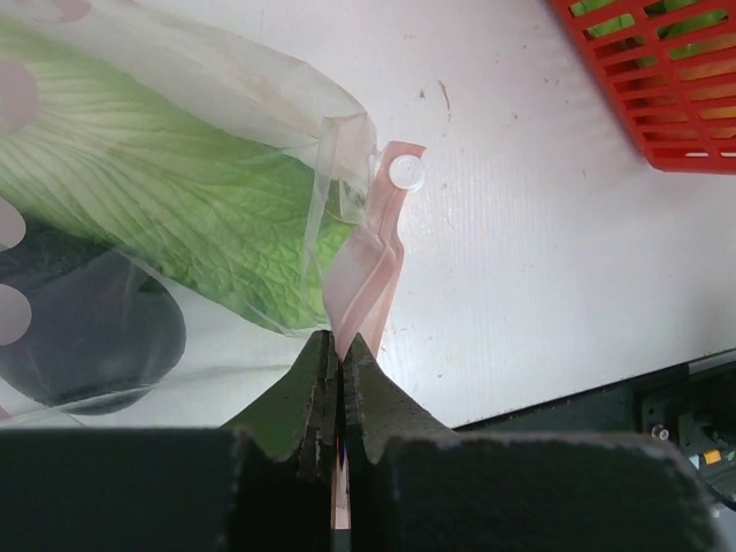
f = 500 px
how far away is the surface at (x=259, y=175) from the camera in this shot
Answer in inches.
The surface at (x=259, y=175) sits about 10.3 in away.
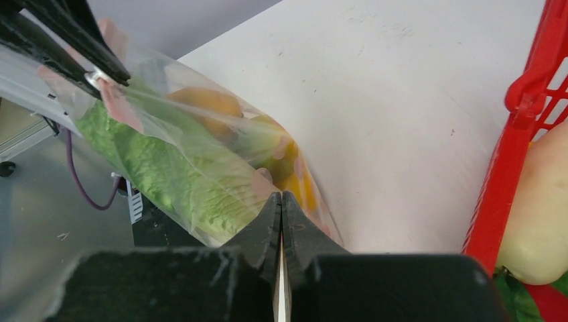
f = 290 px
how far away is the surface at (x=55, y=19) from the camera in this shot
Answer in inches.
The surface at (x=55, y=19) sits about 5.3 in away.
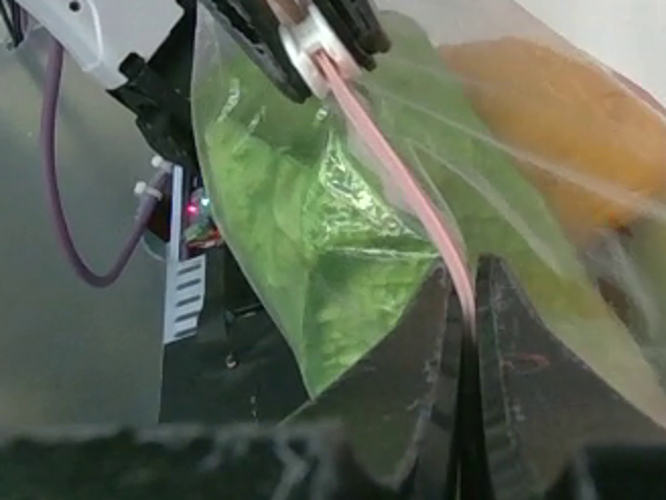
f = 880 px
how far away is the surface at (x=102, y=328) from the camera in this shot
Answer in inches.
The surface at (x=102, y=328) sits about 23.9 in away.
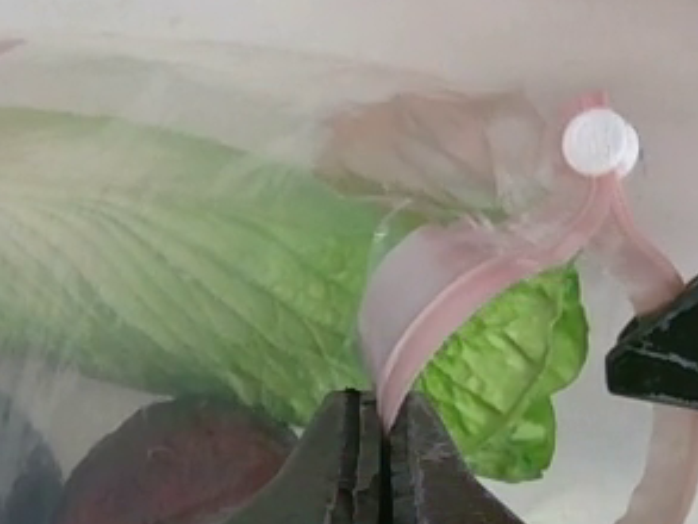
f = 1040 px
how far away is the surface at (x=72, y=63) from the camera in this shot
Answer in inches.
The surface at (x=72, y=63) sits about 16.1 in away.
